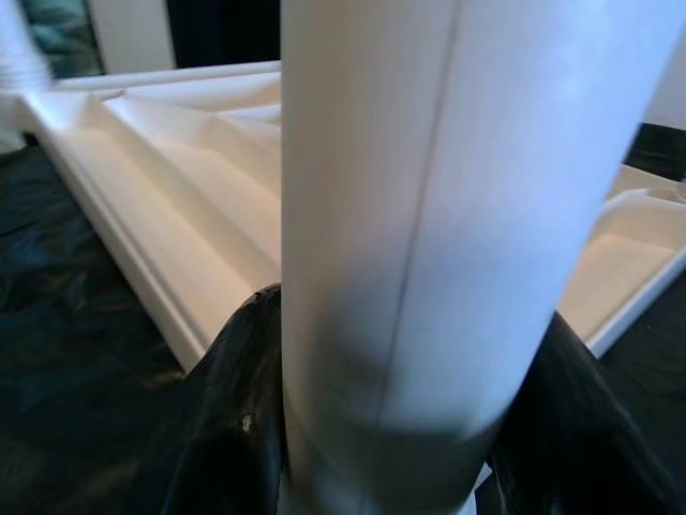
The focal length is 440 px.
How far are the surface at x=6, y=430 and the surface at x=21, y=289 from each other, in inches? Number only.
3
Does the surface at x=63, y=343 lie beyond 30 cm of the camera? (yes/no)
no
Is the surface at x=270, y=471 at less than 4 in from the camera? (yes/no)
yes
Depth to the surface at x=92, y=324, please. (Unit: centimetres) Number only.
19
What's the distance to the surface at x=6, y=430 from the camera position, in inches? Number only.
6
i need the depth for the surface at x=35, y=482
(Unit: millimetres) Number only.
129
